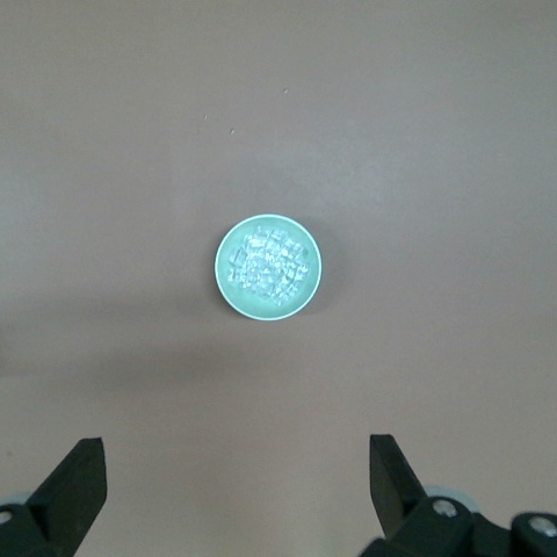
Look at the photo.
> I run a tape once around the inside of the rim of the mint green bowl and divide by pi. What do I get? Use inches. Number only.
5.0
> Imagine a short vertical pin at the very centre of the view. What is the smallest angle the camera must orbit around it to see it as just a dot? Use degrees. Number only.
7
